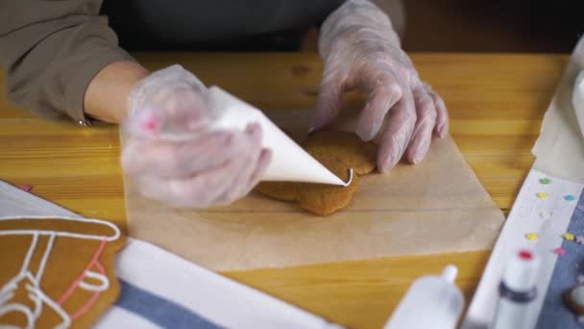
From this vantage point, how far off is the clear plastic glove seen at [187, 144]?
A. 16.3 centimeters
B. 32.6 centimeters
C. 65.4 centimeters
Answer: C. 65.4 centimeters
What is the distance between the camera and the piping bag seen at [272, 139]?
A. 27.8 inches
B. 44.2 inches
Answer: A. 27.8 inches
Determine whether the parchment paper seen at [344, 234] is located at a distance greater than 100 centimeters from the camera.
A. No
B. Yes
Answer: A. No
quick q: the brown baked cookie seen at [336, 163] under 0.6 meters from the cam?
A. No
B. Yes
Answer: A. No
